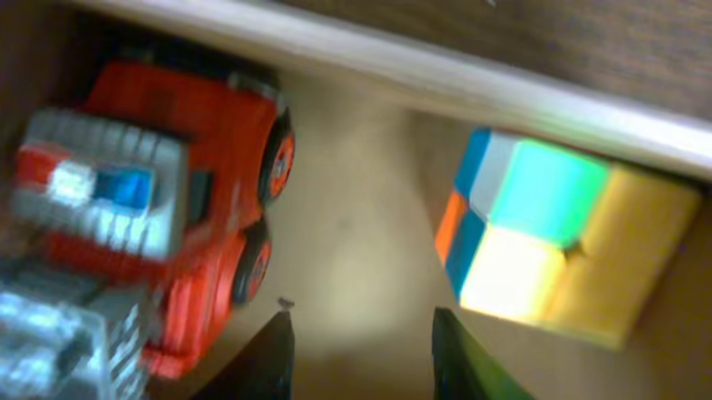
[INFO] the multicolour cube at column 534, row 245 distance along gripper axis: 0.5 in.
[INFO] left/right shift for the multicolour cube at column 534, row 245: 2.0 in right.
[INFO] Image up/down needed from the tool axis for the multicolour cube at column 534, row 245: Up.
